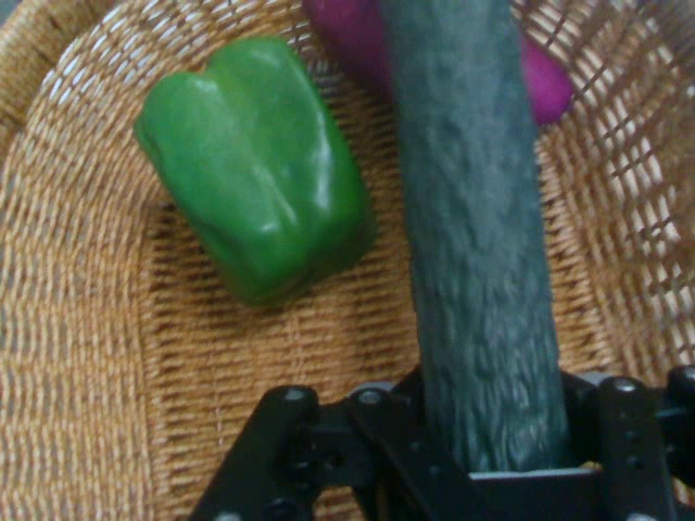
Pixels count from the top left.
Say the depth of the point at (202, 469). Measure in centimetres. 24.1
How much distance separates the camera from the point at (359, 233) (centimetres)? 22.5
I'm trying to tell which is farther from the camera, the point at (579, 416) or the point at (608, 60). point at (608, 60)
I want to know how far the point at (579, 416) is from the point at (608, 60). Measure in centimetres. 14.2
